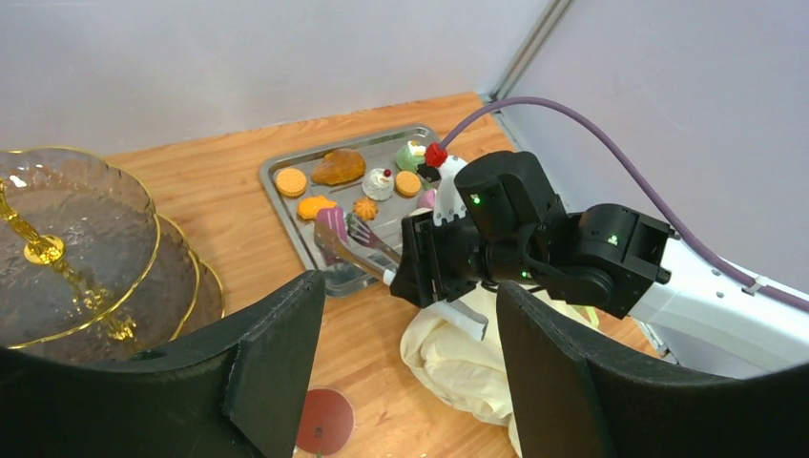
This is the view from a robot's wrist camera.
From the tips of the fingers, how far forward along the approach axis is the cream cloth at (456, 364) (centimeters)? No need to be exact. Reply in plain English.
Answer: 13 centimeters from the fingertips.
hmm, the cream cloth... left of my hand or right? Reply in plain English.
Answer: The answer is right.
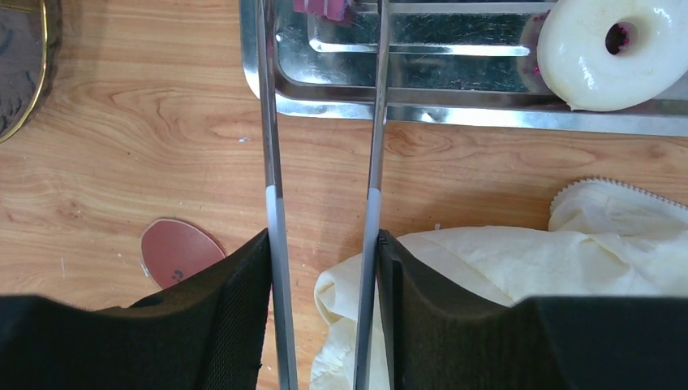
From the tips of the fingers, how far forward along the approach axis is the rectangular steel tray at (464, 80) (centimeters)? No need to be exact. Reply in plain English.
Answer: 11 centimeters from the fingertips.
hmm, the rectangular steel tray... left of my hand or right? Reply in plain English.
Answer: The answer is right.
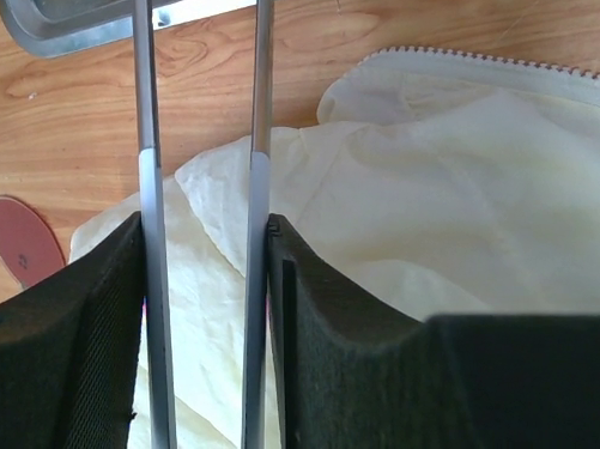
hmm, the cream cloth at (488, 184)... left of my hand or right? Reply in plain English.
Answer: The answer is right.
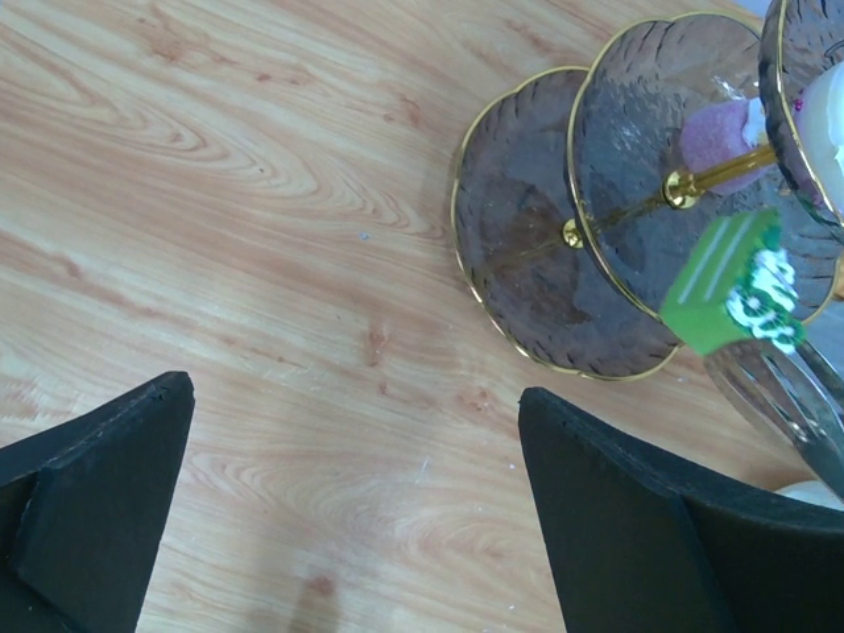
hmm, the green cake... left of my hand or right? Reply in plain English.
Answer: The answer is right.
